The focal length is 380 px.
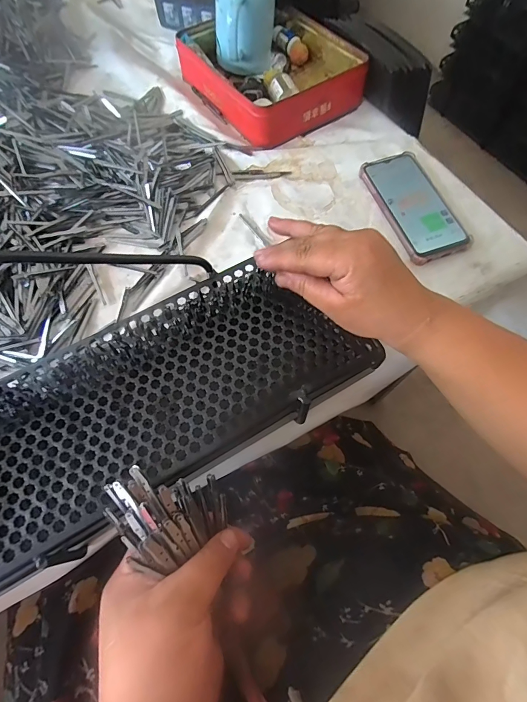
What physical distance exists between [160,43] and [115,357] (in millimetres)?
636

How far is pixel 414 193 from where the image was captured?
485mm

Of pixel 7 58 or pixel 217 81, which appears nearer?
pixel 217 81

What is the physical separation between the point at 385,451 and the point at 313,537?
176 mm

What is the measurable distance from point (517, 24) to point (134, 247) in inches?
50.87

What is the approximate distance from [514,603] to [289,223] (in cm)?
29.7

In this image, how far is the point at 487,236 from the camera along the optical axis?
18.64 inches

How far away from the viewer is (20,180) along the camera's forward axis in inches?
18.43

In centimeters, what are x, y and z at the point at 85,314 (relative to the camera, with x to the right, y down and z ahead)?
(-19.6, -4.0, 41.3)

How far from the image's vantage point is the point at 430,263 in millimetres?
450

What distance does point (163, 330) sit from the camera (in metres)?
0.326

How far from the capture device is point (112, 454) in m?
0.287

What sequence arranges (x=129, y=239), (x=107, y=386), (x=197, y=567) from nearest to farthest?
1. (x=197, y=567)
2. (x=107, y=386)
3. (x=129, y=239)

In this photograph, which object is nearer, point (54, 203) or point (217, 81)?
point (54, 203)

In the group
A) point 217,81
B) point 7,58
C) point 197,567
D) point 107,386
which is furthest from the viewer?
point 7,58

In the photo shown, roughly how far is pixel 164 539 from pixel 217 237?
34.9 cm

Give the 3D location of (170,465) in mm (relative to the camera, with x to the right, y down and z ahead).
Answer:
(-70, 87, 285)

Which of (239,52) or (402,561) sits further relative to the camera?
(239,52)

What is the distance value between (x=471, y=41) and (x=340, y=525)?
1.513 m

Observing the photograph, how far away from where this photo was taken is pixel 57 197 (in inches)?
18.38

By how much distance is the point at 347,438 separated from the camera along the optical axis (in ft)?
1.405

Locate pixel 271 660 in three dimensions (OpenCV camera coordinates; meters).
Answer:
(0.005, 0.195, 0.236)

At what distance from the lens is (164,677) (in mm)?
197
